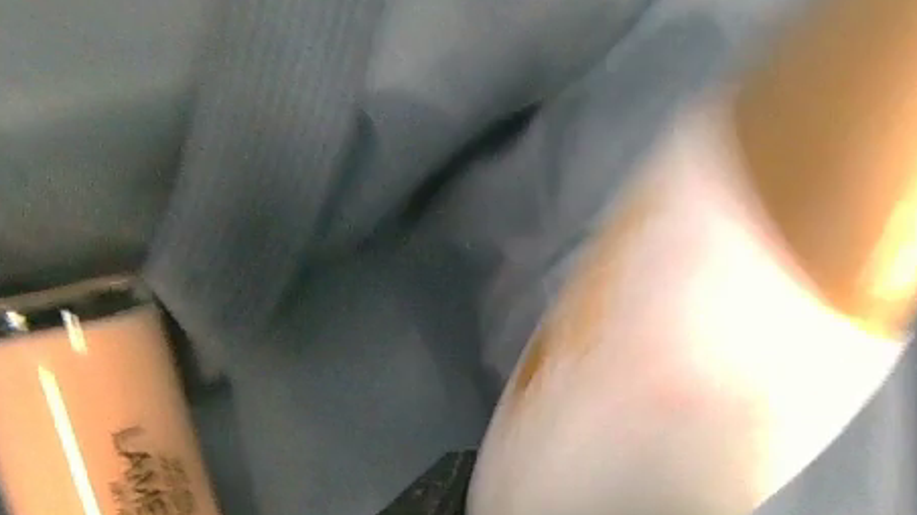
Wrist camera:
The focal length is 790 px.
If this photo were flipped left to right, would the gold cap at (x=893, y=120) appear to the right or left of the bottle at (x=680, y=384)?
[1] left [2] right
-> 1
If this image were shown on a transparent display and viewed from its back, is the bottle at (x=680, y=384) to the right or left of the gold cap at (x=893, y=120)?
[1] left [2] right
-> 2
Suppose a haze effect is added that grows stronger toward the top of the picture; which of the gold cap at (x=893, y=120) or the bottle at (x=680, y=384) looks hazier?
[1] the gold cap [2] the bottle
-> 1
